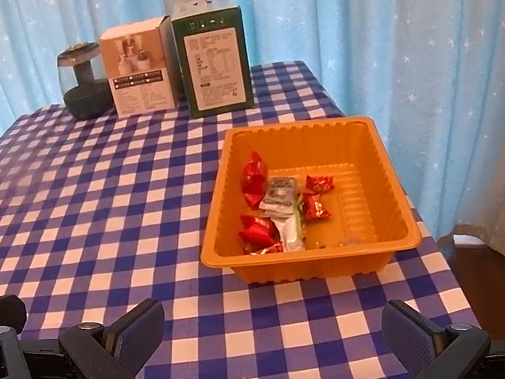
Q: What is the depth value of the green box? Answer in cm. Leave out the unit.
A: 66.5
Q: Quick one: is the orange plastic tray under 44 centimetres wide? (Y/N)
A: Y.
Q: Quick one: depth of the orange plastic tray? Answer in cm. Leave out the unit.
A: 51.5
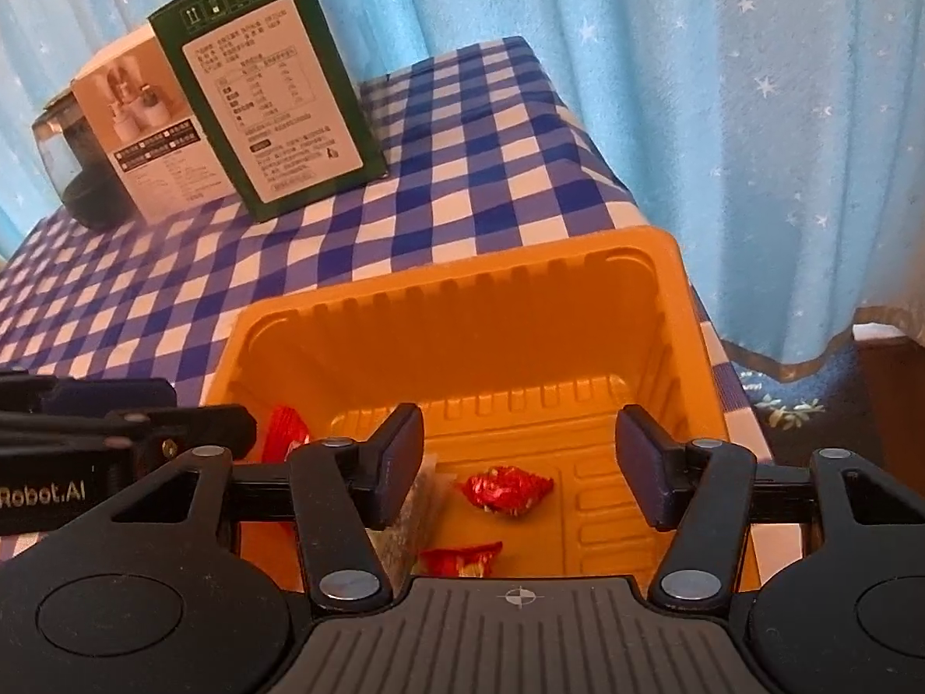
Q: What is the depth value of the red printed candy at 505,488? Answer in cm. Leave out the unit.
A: 22.1
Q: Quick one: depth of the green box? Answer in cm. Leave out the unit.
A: 36.9
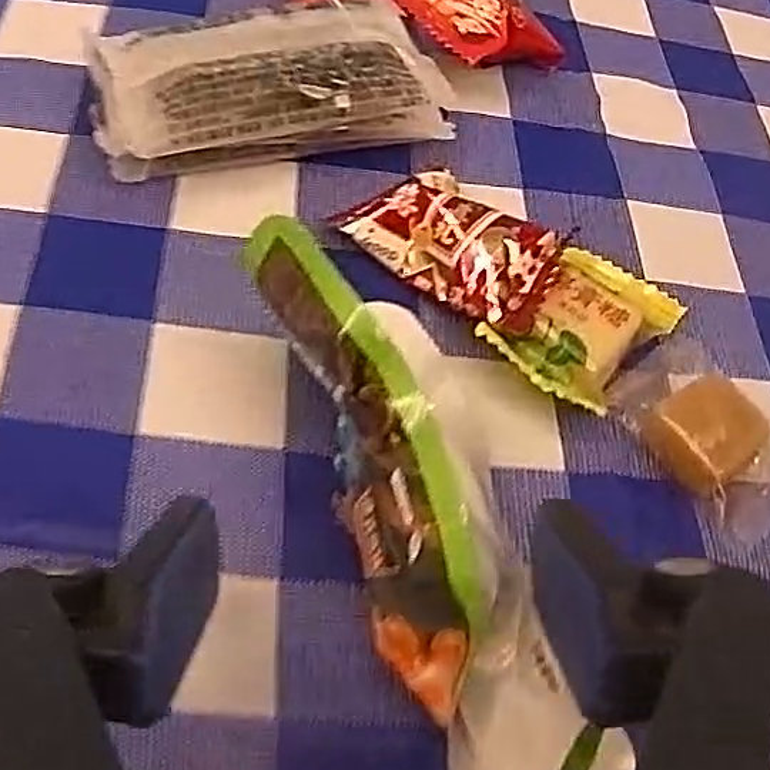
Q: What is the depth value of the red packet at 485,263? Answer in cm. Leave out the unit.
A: 22.8
